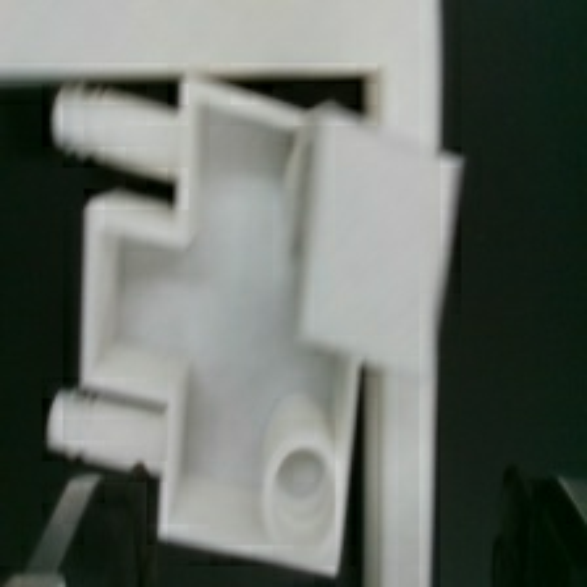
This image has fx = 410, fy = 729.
Judge whether the point at (205, 286) lies more than 300 mm away from the camera. Return JSON.
Answer: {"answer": false}
Which one is less deep in the scene, the point at (134, 111) or the point at (501, 428)? Return JSON.
Answer: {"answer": "point at (134, 111)"}
The point at (252, 279): less than 400 mm from camera? Return JSON.
Answer: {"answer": true}
What is the depth value of the point at (224, 376)? (in mm) Return JSON.
Answer: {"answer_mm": 183}
